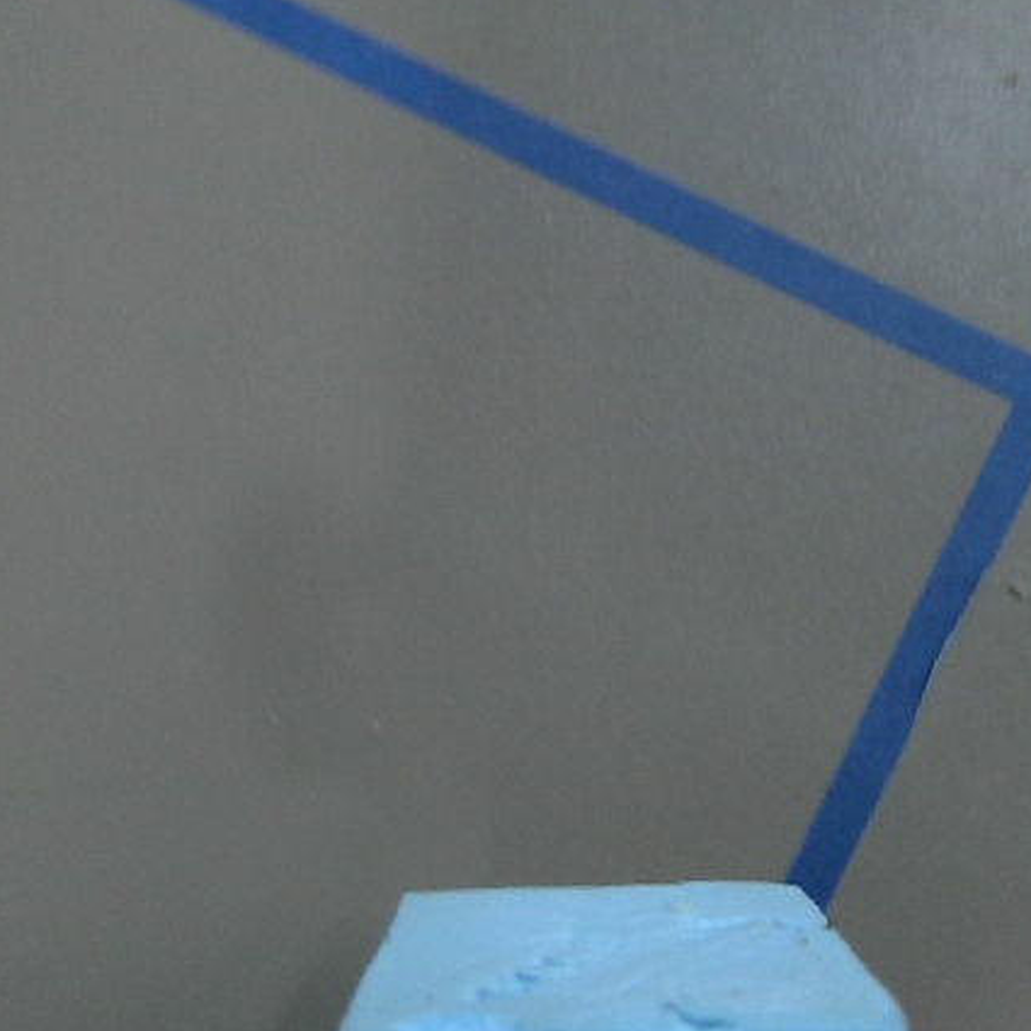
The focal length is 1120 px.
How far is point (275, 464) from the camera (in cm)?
21.8
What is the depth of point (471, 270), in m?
0.22
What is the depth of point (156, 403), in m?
0.22
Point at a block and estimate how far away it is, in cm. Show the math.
Location: (646, 1020)
Opposite edges: (345, 1018), (903, 1018)
Apparent size = 903 - 345 = 558 px
Physical size ~ 5.7 cm
Depth = focal length * physical size / apparent size = 1120 * 5.7 / 558 = 11.4 cm
